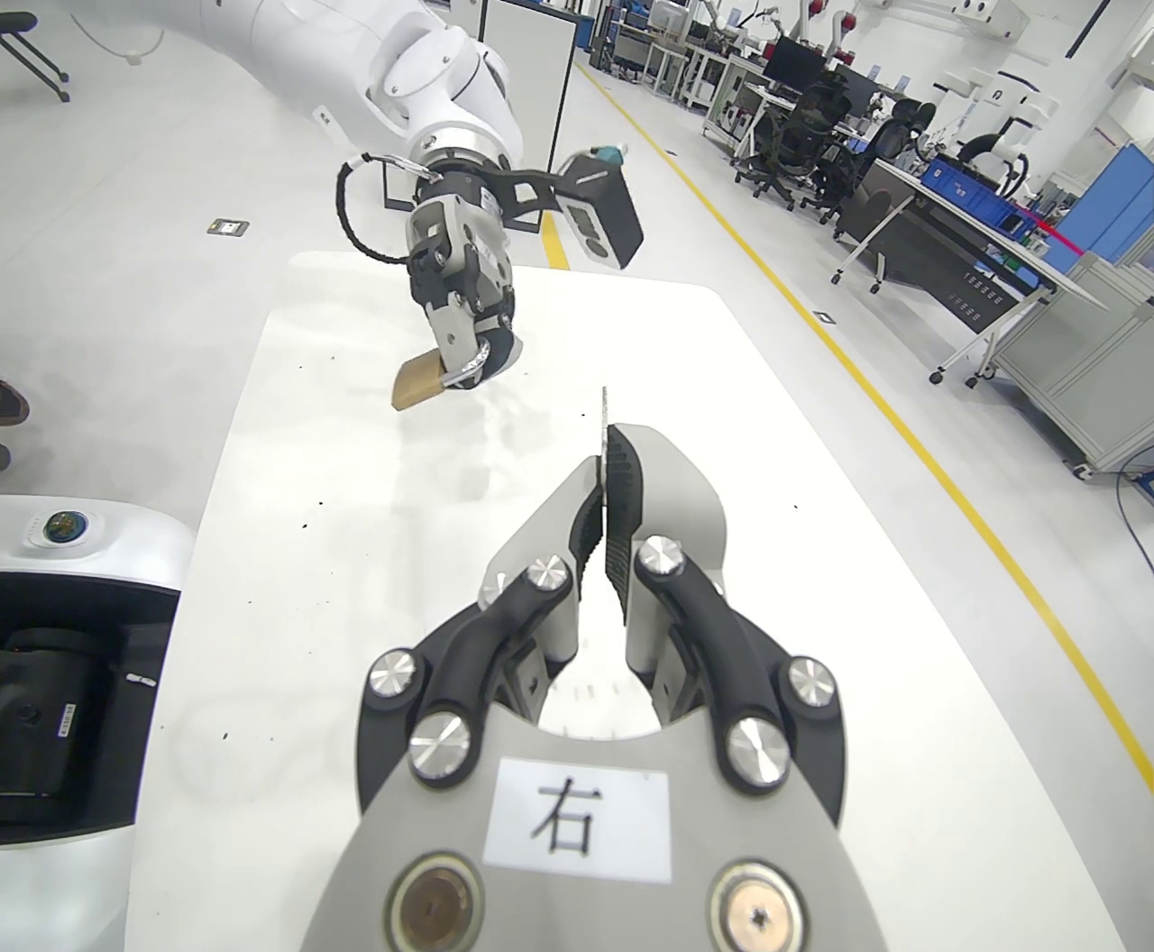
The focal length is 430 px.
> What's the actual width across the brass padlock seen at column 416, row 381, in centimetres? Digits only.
3.7
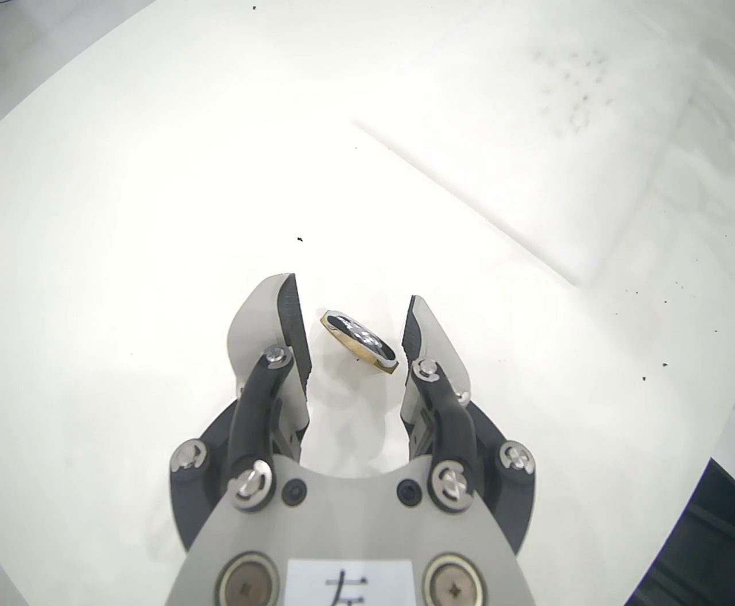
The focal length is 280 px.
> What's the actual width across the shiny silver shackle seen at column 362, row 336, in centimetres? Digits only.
1.4
